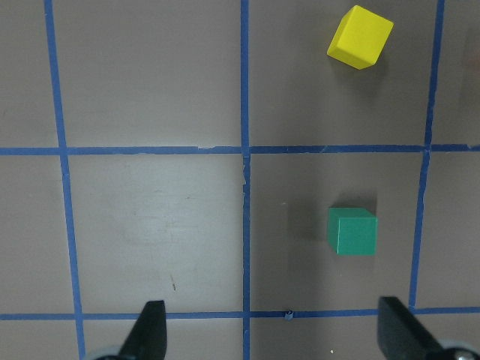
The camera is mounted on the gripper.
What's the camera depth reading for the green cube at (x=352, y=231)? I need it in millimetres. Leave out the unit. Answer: 429
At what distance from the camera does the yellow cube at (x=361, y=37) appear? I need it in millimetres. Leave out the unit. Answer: 387
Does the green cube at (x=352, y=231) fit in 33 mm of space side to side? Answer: no
